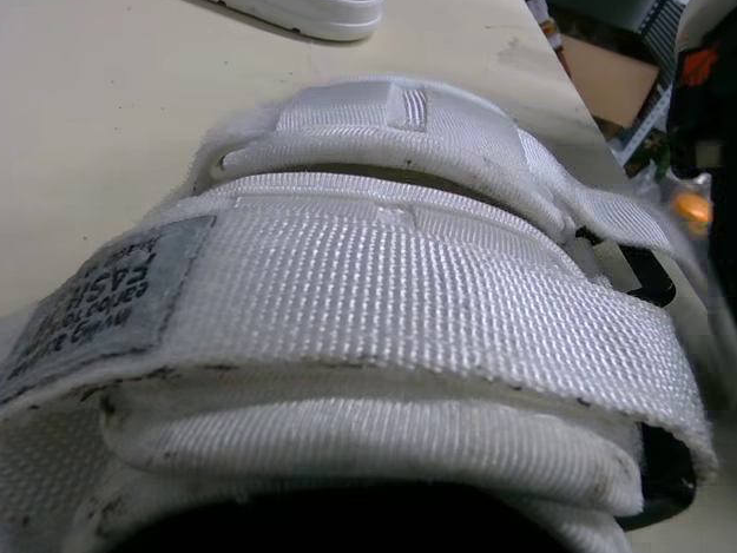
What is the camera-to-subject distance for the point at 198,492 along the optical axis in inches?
2.20

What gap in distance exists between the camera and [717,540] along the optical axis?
4.21 inches

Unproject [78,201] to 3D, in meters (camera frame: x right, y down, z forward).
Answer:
(-0.077, -0.020, 0.121)

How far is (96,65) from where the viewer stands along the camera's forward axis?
163 millimetres

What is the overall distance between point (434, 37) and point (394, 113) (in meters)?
0.26

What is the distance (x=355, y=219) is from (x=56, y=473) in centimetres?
5.9

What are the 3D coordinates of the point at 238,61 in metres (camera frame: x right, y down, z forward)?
(-0.056, -0.092, 0.198)

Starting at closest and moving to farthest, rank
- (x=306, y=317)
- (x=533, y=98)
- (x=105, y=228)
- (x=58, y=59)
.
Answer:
(x=306, y=317), (x=105, y=228), (x=58, y=59), (x=533, y=98)

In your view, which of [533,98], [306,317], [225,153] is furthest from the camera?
[533,98]

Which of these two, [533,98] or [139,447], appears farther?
[533,98]

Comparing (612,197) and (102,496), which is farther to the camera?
(612,197)

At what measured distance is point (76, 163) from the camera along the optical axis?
0.13m

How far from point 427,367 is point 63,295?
0.06 m

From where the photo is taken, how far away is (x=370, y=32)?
0.848ft

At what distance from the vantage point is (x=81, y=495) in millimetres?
69

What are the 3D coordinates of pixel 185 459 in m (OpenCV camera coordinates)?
(-0.021, 0.021, 0.054)

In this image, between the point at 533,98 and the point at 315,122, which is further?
the point at 533,98

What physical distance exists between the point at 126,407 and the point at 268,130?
4.6 cm

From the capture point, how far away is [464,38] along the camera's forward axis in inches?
12.21

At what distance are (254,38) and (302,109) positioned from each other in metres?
0.17

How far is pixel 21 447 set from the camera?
67 millimetres

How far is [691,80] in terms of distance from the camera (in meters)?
0.12

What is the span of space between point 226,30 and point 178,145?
0.10 metres
